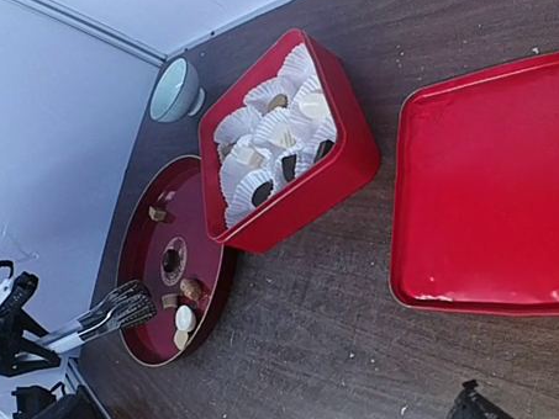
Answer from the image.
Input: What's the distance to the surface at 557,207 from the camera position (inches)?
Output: 9.5 inches.
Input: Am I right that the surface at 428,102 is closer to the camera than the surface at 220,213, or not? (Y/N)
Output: Y.
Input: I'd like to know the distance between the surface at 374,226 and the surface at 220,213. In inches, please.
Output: 7.2 inches.
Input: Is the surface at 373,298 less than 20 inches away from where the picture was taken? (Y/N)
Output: Y.
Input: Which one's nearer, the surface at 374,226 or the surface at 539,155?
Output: The surface at 539,155.
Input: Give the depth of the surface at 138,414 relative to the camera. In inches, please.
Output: 21.6 inches.
